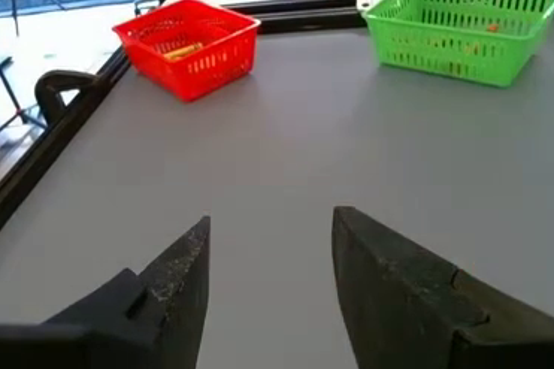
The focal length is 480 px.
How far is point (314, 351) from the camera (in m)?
0.262
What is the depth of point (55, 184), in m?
0.433
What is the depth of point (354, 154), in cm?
39.3
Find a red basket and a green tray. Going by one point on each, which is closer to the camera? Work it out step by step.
Red basket: at (184, 24), depth ≈ 62.2 cm
Green tray: at (466, 41), depth ≈ 42.0 cm
Comparison: 42.0 < 62.2
Closer to the camera: green tray
